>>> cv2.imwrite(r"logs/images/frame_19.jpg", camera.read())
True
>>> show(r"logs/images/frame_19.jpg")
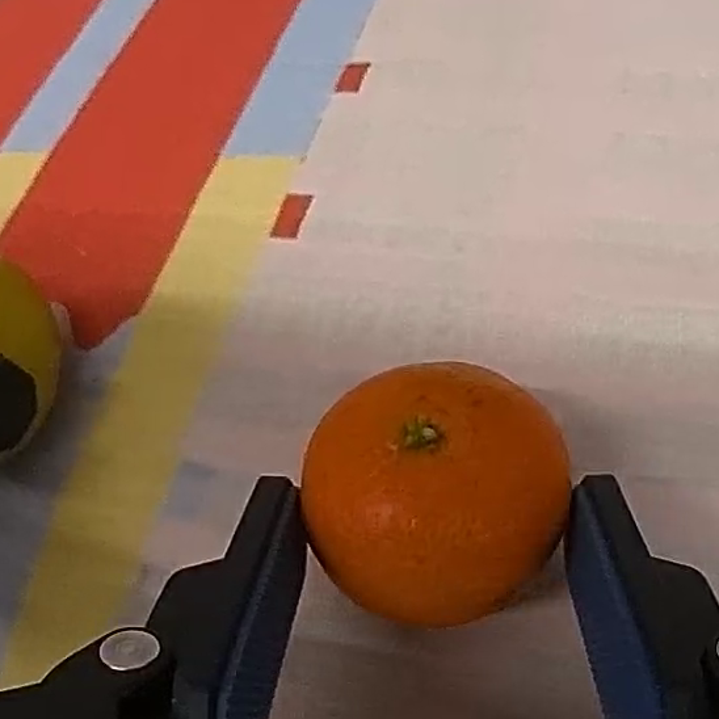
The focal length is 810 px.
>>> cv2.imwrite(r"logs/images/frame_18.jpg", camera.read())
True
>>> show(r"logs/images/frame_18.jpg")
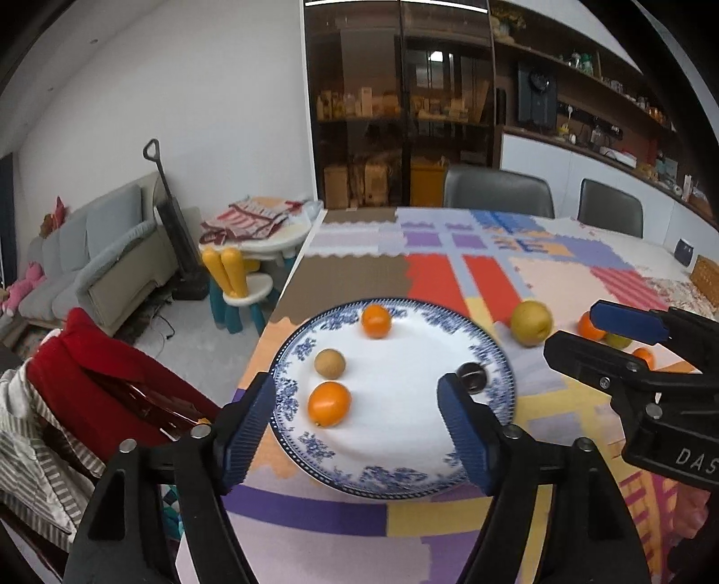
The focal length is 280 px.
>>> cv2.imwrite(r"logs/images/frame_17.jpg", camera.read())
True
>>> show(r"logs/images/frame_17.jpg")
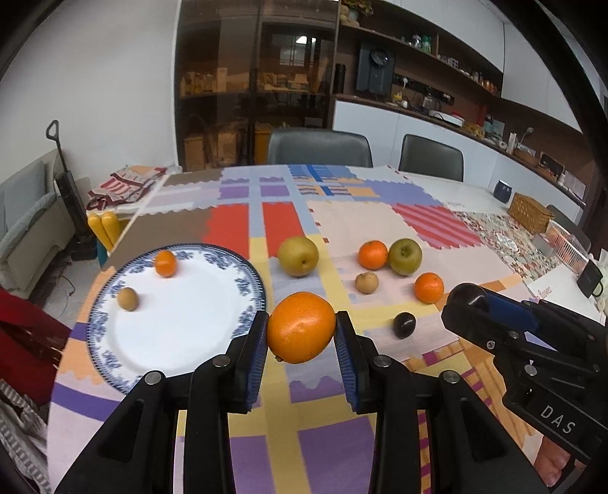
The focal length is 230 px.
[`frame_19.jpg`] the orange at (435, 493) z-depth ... 11 centimetres
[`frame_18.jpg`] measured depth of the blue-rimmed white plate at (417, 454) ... 18 centimetres
